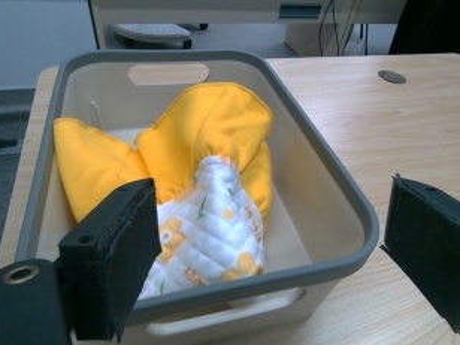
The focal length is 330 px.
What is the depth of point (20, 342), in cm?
4.7
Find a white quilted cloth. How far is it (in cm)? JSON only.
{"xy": [211, 223], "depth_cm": 19.0}
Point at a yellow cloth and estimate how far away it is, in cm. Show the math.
Pixel: (215, 121)
Endpoints: (56, 152), (268, 152)
Apparent span = 268 - 56 = 212 px
True span ~ 15.5 cm
Depth = focal length * true span / apparent span = 330 * 15.5 / 212 = 24.1 cm
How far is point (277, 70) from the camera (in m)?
0.526
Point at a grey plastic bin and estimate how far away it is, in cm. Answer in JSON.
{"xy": [323, 230], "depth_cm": 24.7}
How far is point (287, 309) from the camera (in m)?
0.198
